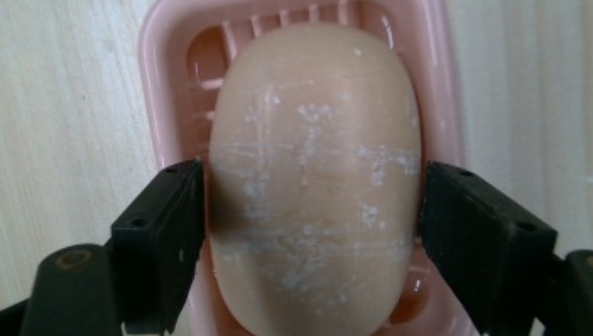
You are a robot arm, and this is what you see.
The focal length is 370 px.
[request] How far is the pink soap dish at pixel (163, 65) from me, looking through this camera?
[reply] 9.5 centimetres
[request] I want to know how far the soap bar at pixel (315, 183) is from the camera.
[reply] 9.2 centimetres
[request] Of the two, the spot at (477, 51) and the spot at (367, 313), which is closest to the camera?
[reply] the spot at (367, 313)
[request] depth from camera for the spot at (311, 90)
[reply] 8.9 centimetres
